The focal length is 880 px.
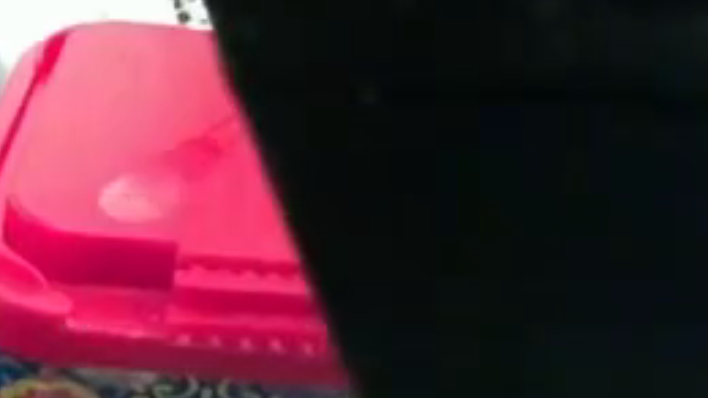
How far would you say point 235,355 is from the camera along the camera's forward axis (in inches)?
2.35

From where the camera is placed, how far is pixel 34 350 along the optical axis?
0.06 metres

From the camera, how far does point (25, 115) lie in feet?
0.23

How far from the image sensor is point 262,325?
0.06 m

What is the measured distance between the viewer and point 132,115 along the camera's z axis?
0.07m

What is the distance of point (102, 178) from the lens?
0.214ft

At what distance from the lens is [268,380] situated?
6.2cm
